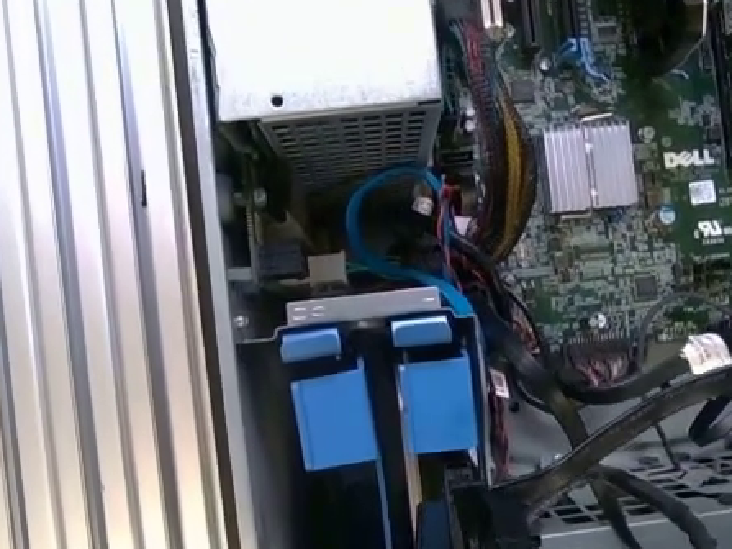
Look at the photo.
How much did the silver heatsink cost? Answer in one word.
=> Unknown
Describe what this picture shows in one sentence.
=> It shows the inside of an open Dell computer, with a green circuit board, a silver metal box, bundles of cables and two blue plastic drive-bay parts, beside a ridged metal surface on the left.
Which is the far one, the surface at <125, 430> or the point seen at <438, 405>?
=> surface at <125, 430>
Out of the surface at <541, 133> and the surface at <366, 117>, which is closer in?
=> surface at <366, 117>
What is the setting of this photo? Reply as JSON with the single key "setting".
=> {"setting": "inside an open computer case"}
